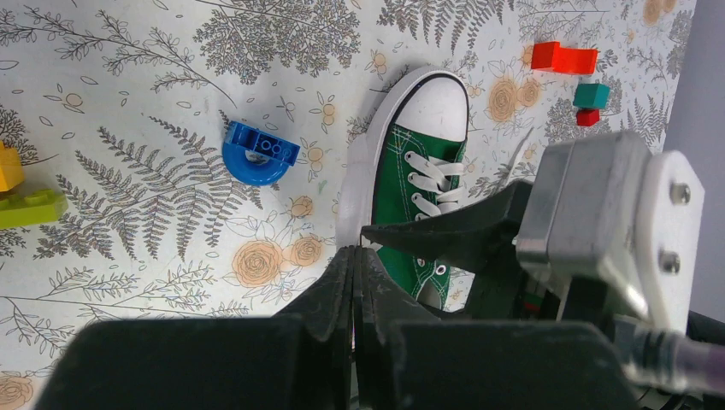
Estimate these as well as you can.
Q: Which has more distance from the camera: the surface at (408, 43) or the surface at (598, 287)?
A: the surface at (408, 43)
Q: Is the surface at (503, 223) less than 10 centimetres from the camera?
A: no
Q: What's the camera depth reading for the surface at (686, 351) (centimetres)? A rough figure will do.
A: 9 centimetres
